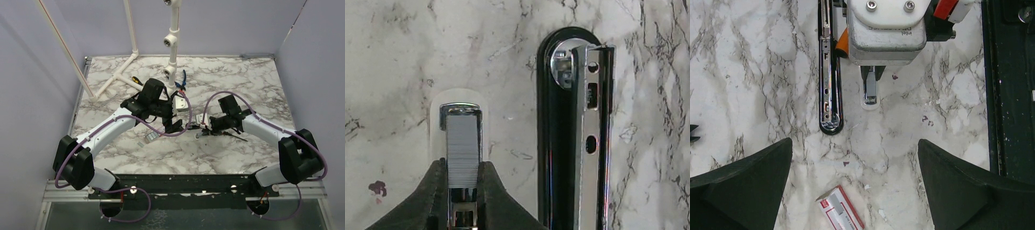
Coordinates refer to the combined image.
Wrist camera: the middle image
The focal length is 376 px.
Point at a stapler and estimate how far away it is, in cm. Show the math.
Position in the image: (575, 148)
Edges: (537, 129), (610, 132)
Size in the image = √((610 - 537)² + (132 - 129)²) = 73 px
Real size ≈ 3.8 cm
Distance = focal length × real size / size in the image = 376 × 3.8 / 73 = 19.6 cm
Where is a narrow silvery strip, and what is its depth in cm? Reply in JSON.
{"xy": [460, 140], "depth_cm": 15.6}
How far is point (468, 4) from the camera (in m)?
0.196
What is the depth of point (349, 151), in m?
0.189
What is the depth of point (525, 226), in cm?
8.3
